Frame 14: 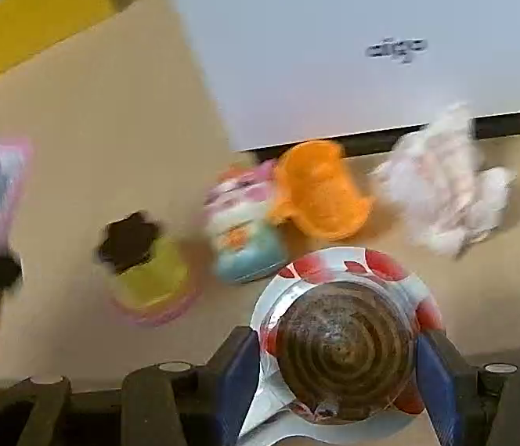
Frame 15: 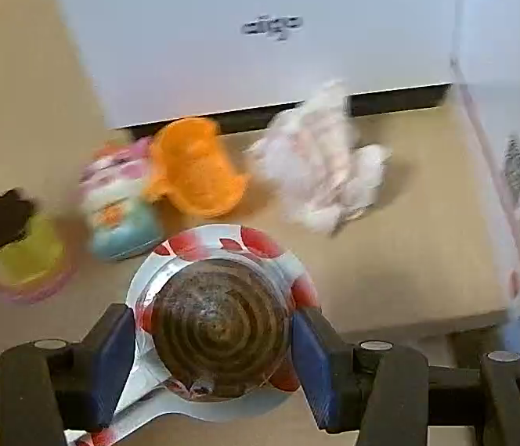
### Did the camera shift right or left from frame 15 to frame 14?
left

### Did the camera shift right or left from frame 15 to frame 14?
left

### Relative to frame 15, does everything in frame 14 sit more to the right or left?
right

